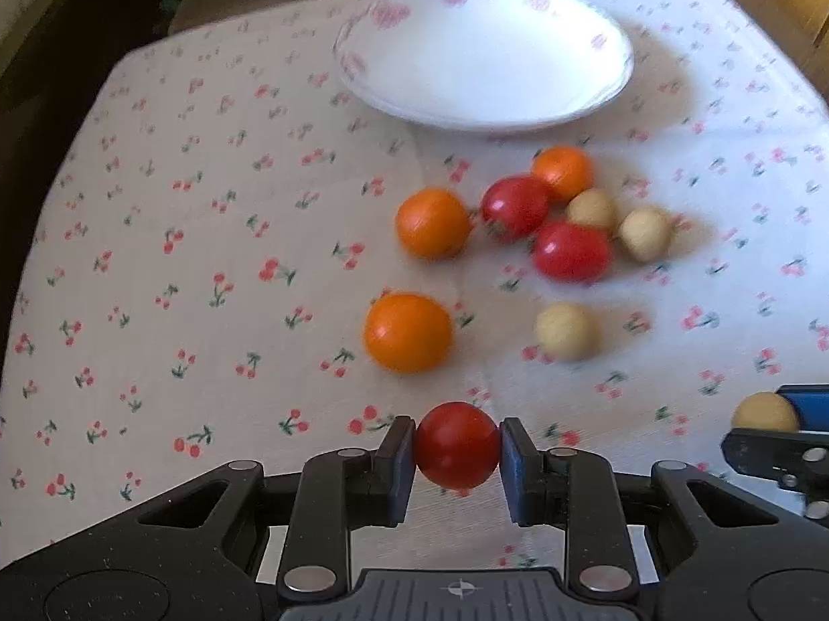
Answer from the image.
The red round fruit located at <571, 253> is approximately 2.6 centimeters in width.
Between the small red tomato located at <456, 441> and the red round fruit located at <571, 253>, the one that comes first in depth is the small red tomato.
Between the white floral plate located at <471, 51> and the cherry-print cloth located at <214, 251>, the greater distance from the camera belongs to the white floral plate.
